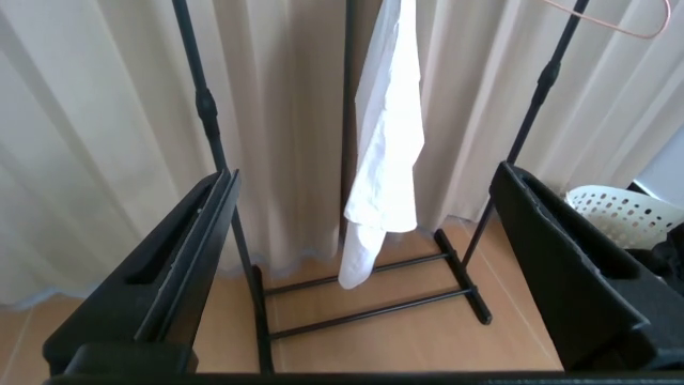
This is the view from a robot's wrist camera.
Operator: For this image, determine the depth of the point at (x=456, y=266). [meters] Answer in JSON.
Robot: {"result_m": 1.37}
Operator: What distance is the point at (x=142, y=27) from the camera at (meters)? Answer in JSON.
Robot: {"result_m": 0.69}
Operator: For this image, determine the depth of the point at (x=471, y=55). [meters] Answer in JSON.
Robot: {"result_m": 0.97}
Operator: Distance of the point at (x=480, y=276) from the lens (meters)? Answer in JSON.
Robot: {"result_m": 1.37}
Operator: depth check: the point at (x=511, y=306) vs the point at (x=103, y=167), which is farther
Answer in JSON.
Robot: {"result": "point at (x=511, y=306)"}
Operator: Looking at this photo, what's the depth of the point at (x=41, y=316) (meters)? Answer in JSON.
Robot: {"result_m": 1.26}
